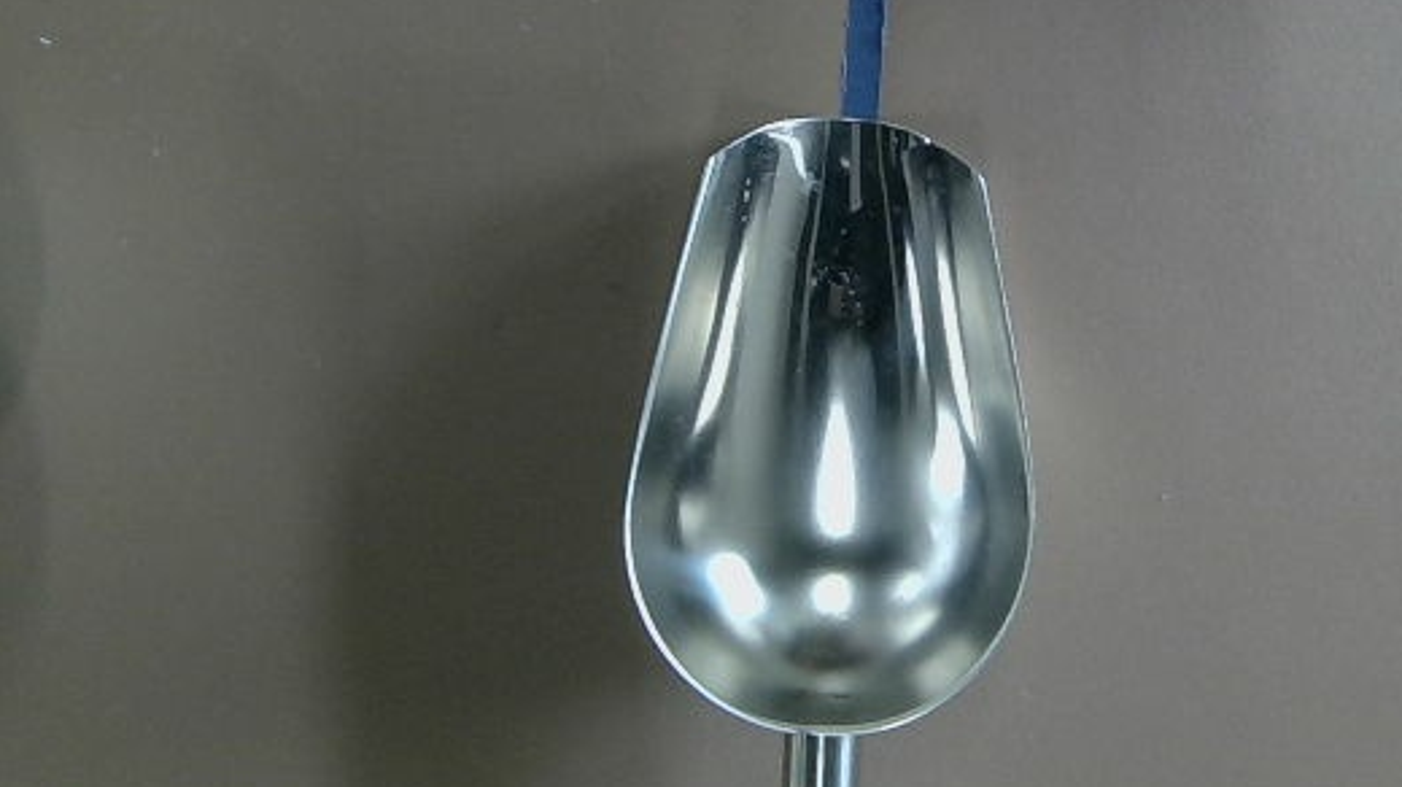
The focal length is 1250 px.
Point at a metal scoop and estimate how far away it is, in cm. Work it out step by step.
Position in the image: (826, 497)
Edges: (629, 493), (1031, 493)
Span in pixels = 1031 − 629 = 402 px
Actual span ≈ 9.9 cm
Depth = focal length × actual span / span in pixels = 1250 × 9.9 / 402 = 30.8 cm
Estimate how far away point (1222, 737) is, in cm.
33.8
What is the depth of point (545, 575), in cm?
33.4
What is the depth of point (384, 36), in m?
0.325
